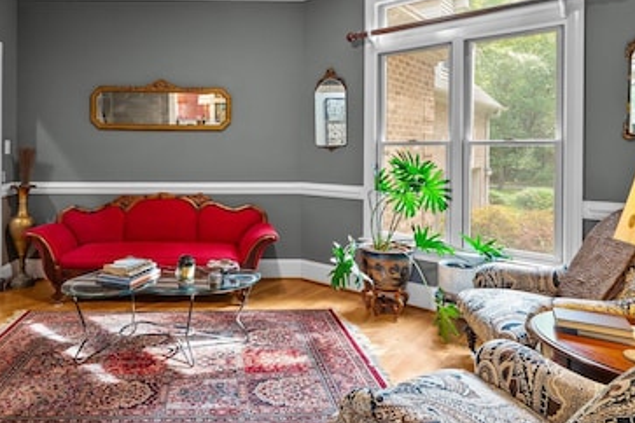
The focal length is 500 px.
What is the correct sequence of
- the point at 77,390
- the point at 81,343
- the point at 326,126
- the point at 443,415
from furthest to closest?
the point at 326,126, the point at 81,343, the point at 77,390, the point at 443,415

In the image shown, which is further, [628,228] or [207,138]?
[207,138]

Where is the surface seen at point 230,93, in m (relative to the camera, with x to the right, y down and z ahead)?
(-0.85, -1.14, 4.66)

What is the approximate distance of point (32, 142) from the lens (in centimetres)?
439

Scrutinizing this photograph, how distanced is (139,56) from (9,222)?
6.43ft

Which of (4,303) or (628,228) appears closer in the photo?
(628,228)

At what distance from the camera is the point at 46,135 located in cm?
441

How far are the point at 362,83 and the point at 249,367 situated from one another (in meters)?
2.59

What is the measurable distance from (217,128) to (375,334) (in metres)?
2.33

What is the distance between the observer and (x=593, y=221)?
3498mm

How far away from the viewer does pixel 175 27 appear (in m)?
4.48

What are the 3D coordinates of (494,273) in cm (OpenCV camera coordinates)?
(98, 34, 318)

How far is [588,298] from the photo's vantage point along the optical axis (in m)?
2.94

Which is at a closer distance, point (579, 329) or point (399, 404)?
point (399, 404)

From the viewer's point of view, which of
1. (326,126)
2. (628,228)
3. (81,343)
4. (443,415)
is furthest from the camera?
(326,126)

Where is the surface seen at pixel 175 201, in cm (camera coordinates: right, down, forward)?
(-133, -9, 455)

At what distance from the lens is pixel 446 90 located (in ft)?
13.3

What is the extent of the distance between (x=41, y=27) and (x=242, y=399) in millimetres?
3856

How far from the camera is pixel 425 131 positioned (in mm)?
4210

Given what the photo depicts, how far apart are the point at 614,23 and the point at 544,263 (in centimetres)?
158

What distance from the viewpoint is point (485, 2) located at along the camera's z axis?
3.80 m

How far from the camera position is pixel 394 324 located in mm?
3833

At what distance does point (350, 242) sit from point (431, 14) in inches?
78.2
